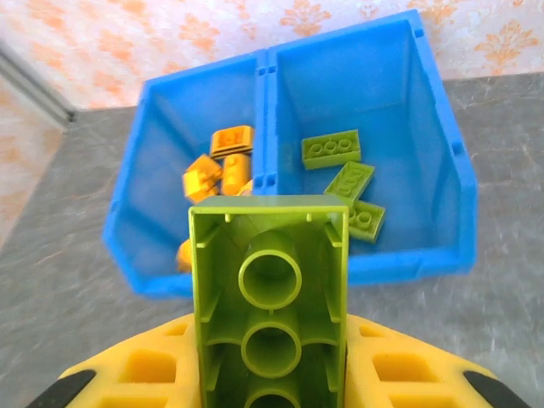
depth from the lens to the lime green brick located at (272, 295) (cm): 7.6
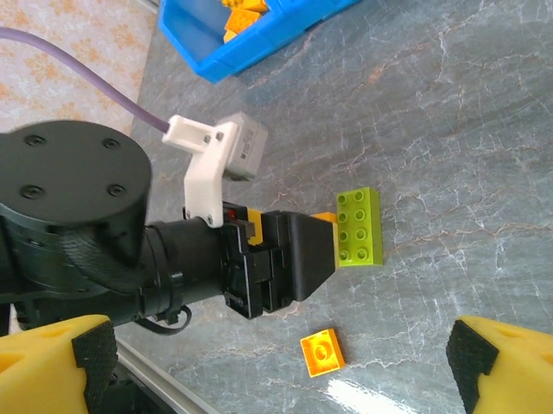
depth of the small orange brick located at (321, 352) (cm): 28.8
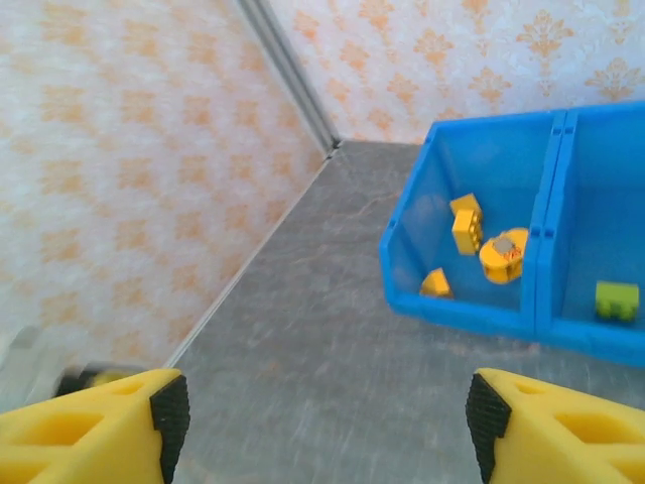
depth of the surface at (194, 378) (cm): 57.6
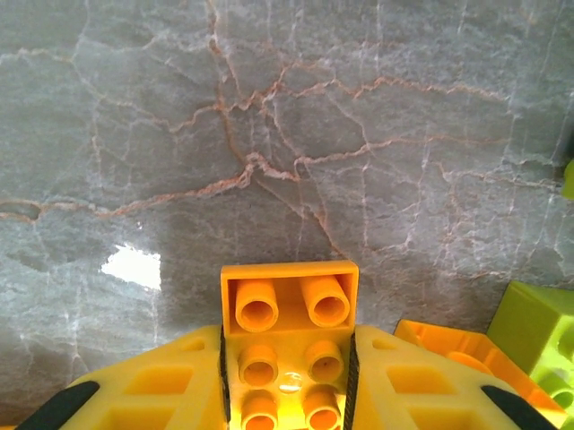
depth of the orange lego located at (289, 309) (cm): 8.7
